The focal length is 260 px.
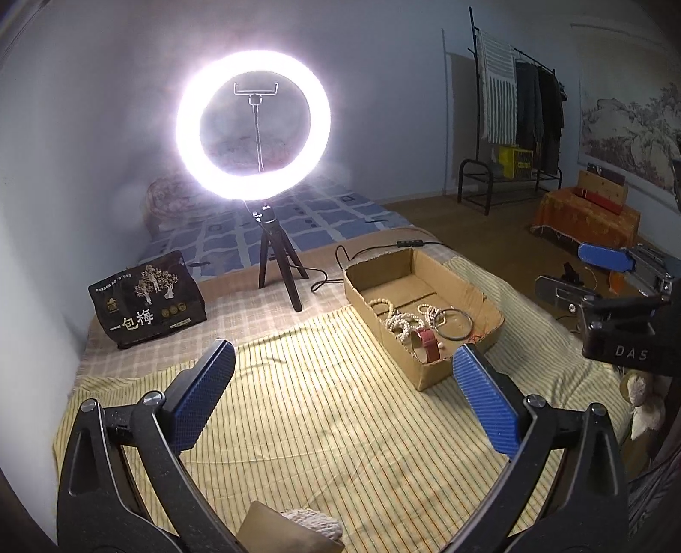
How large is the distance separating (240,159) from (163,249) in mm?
704

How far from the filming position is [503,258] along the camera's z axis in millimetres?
1218

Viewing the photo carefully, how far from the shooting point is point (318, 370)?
0.373 meters

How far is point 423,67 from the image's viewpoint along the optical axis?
4.890ft

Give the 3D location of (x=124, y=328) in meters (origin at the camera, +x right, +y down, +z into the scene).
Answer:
(-0.429, 0.107, 0.388)

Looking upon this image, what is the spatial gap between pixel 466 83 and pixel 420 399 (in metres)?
2.472

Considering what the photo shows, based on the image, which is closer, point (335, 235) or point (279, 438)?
point (279, 438)

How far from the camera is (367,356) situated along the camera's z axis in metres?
0.387

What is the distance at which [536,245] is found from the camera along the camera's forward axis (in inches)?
51.02

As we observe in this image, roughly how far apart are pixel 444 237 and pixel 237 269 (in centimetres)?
121.5

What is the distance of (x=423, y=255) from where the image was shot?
0.509 metres

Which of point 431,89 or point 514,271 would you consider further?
point 431,89

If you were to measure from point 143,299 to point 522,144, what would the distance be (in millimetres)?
2678

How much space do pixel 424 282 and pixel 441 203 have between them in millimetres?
1675

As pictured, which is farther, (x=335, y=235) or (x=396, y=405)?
(x=335, y=235)

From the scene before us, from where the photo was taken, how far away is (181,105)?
0.279 m

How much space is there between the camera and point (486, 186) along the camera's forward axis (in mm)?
2199

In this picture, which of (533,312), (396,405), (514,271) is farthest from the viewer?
(514,271)

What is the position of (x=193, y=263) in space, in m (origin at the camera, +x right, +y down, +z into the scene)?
(-0.447, -0.039, 0.717)

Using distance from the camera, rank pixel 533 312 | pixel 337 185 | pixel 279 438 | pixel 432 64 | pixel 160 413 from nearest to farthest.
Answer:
pixel 160 413 → pixel 279 438 → pixel 533 312 → pixel 337 185 → pixel 432 64

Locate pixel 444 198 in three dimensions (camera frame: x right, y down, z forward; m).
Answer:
(0.889, -0.664, 2.067)

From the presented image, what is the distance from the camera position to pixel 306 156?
0.424 metres

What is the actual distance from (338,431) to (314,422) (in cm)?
3.4
